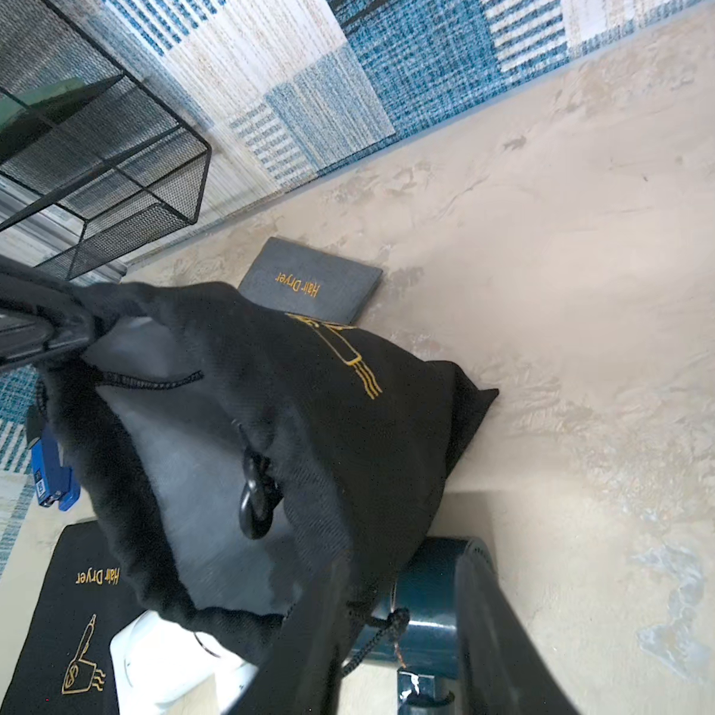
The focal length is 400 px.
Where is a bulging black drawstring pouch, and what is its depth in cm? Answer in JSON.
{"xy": [262, 440], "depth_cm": 14.4}
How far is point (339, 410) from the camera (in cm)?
18.2
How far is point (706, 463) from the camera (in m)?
0.24
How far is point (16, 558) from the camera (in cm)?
56.3
